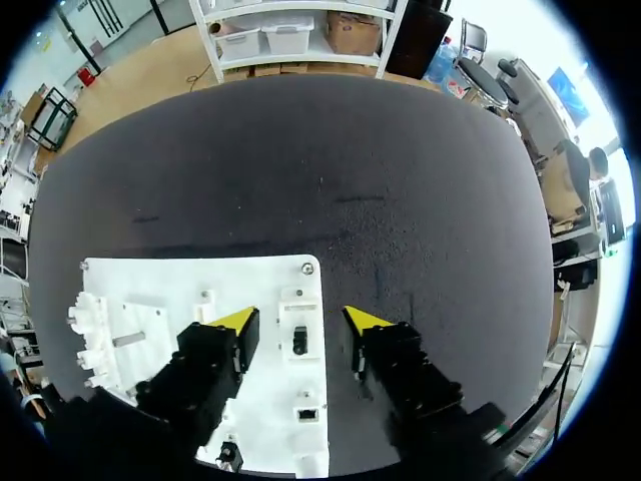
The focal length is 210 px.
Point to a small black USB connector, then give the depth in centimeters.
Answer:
(298, 342), 11.7 centimeters

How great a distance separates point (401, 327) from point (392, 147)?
18.0 centimetres

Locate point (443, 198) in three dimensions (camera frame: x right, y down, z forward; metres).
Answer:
(0.141, -0.037, 0.188)

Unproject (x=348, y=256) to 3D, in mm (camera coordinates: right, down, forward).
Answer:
(33, 18, 174)

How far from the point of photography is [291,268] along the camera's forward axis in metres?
0.162

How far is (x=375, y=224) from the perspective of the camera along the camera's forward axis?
0.591 feet

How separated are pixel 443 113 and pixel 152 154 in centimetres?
37.9

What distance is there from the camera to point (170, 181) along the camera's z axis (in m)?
0.182

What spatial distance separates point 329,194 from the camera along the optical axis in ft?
0.603

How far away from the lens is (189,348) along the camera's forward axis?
2.61 inches

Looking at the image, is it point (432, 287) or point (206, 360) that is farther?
point (432, 287)

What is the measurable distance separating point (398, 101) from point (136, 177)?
0.333 metres

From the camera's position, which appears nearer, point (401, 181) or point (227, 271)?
point (227, 271)

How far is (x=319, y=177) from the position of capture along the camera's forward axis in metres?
0.187

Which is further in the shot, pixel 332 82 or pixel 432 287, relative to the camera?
pixel 332 82

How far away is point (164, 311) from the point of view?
0.485 feet

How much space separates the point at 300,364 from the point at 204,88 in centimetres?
33.4

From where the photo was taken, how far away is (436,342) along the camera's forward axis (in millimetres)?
160
